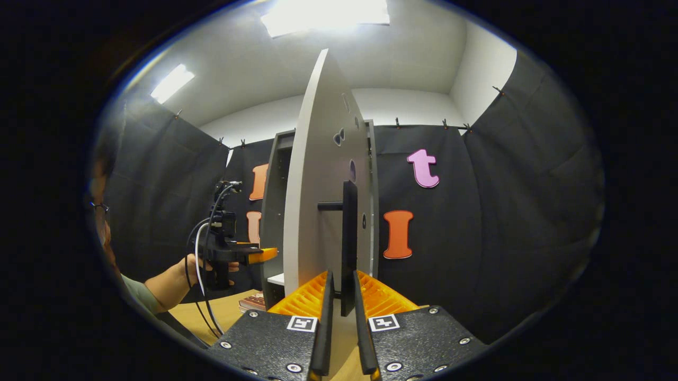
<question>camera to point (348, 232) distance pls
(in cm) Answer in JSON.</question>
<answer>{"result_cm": 14.1}</answer>
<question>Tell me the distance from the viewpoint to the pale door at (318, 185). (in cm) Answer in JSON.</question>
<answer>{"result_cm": 16.0}</answer>
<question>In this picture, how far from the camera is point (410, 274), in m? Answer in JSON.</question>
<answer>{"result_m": 0.637}</answer>
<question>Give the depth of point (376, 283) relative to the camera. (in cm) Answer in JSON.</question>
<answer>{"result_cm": 10.8}</answer>
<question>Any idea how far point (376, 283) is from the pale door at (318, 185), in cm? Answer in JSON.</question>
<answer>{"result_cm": 11.0}</answer>
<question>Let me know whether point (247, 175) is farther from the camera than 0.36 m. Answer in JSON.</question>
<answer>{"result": true}</answer>
